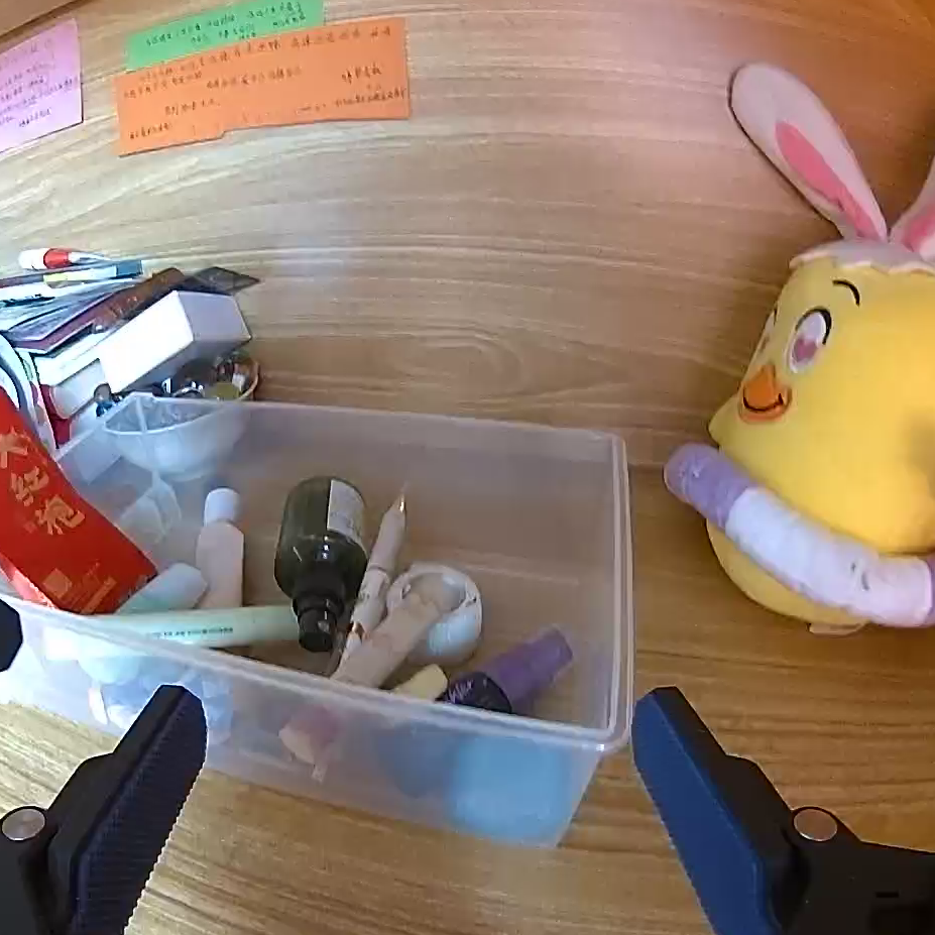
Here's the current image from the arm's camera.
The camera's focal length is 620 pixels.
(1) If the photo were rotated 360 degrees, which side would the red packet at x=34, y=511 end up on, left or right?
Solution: left
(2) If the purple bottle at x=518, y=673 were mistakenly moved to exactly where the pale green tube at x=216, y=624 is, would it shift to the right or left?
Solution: left
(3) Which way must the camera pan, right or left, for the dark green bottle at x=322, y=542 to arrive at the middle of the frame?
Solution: left
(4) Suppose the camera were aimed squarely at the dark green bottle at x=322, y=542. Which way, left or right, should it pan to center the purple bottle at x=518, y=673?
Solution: right
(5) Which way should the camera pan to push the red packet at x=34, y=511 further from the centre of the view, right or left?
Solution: right
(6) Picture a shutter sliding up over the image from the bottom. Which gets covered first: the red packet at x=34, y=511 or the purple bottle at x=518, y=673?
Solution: the purple bottle
